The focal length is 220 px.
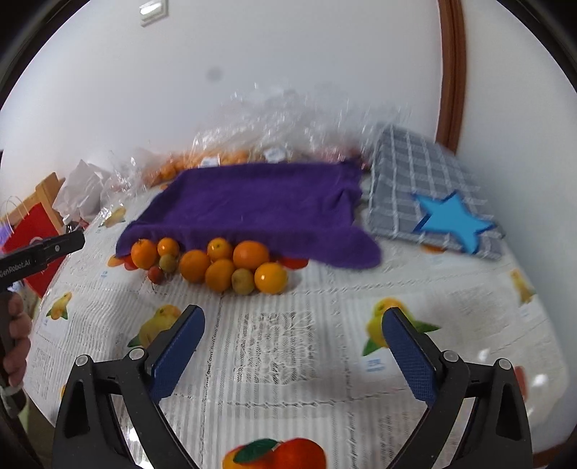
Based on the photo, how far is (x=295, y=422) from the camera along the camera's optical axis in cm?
13.7

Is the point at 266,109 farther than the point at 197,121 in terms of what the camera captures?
No

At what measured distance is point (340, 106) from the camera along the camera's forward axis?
0.36 m

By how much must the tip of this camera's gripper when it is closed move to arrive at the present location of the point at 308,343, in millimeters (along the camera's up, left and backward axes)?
(-55, -13, -63)

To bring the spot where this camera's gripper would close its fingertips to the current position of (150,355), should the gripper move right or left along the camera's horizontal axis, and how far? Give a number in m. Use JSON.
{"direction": "left", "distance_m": 0.056}

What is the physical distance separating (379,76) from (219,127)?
17.17 inches

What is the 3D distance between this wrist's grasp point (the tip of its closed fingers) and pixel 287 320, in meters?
0.09

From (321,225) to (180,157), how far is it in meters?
0.45

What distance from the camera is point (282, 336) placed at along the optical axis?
19.9 cm

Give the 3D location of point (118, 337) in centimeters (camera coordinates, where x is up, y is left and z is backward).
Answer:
(-10.8, 20.5, -18.4)

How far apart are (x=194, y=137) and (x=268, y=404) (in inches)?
22.69

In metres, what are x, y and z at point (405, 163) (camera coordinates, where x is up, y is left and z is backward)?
(0.160, -0.221, -0.376)

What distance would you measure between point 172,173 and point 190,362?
474 mm

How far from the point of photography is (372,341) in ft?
0.62

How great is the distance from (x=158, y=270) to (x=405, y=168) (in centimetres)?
44.5

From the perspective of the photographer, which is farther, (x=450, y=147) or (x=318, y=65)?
(x=450, y=147)

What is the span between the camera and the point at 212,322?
0.696 feet

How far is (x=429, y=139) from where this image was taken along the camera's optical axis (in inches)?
20.73

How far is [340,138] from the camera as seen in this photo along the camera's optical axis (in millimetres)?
407

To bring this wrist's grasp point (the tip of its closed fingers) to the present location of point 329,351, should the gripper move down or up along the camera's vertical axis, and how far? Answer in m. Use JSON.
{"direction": "down", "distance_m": 0.060}

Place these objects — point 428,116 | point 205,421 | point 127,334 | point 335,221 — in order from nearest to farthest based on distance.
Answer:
1. point 205,421
2. point 127,334
3. point 335,221
4. point 428,116

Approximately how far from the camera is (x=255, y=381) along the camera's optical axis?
16.5 centimetres

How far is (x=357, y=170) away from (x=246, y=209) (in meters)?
0.22

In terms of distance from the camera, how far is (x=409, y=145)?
1.302 ft

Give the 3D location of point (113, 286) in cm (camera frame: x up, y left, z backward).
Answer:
(-6.0, 26.1, -24.2)

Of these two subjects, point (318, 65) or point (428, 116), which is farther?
point (428, 116)

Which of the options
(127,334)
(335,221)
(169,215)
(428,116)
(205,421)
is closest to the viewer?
(205,421)
